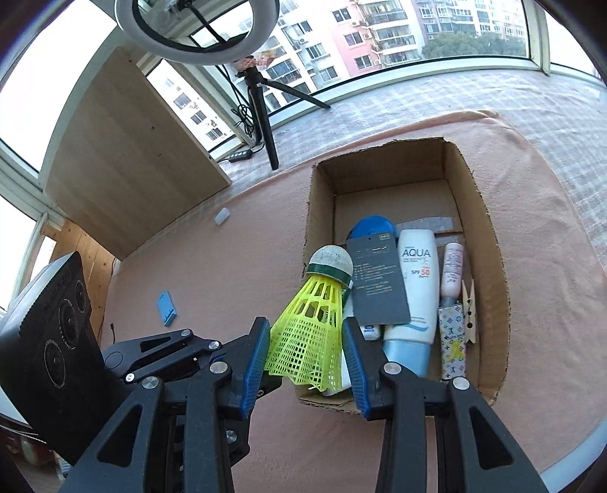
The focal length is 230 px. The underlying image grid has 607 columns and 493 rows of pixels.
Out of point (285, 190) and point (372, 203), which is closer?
point (372, 203)

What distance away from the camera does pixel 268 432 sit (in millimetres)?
223

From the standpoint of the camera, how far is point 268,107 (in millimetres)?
452

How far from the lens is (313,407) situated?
0.708ft

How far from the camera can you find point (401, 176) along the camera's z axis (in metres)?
0.257

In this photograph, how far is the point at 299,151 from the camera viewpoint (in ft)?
1.305

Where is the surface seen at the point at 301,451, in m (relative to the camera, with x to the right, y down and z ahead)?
(-0.003, 0.208, 0.197)

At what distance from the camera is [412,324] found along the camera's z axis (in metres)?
0.174

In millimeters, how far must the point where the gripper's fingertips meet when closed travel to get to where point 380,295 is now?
96

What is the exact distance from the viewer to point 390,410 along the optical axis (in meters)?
0.064

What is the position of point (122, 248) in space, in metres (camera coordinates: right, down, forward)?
(-0.588, -0.048, 0.591)

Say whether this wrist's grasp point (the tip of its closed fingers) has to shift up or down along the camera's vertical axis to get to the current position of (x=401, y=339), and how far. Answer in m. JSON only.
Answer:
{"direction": "down", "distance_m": 0.026}

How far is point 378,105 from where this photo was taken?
1.190 feet

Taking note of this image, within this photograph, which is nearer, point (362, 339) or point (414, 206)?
point (362, 339)

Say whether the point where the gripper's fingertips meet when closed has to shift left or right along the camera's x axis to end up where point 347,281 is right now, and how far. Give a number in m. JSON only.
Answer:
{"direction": "right", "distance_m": 0.023}

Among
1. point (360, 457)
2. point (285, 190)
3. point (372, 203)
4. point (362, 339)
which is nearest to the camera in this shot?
point (362, 339)

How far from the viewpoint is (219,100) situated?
369 mm

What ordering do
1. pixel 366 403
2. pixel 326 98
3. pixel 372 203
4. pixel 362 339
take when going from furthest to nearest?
pixel 326 98 → pixel 372 203 → pixel 362 339 → pixel 366 403

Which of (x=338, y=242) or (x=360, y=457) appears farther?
(x=338, y=242)

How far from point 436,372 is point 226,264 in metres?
0.325

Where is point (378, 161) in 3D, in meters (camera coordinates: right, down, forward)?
(0.086, -0.119, 0.247)

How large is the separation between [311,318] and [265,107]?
1.251ft

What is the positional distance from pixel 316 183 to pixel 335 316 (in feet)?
0.596

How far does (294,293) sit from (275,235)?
9.6 cm

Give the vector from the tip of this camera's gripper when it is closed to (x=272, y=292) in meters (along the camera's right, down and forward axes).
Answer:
(-0.042, 0.001, 0.169)

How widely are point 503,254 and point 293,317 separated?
0.761ft

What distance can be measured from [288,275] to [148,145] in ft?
1.293
